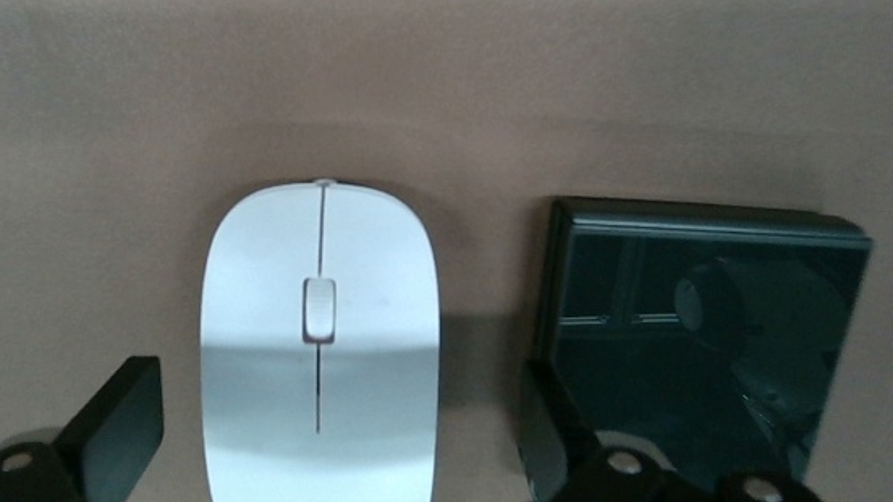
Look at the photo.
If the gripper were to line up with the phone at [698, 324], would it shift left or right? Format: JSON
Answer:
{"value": "right"}
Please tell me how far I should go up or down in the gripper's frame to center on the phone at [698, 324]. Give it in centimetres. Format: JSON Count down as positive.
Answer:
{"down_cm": -2.3}
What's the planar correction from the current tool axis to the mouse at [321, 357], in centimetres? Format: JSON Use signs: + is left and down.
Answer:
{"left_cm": 0.3, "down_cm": -2.0}
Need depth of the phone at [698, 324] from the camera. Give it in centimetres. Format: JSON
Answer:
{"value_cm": 15.2}
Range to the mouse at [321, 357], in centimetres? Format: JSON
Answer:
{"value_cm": 14.1}
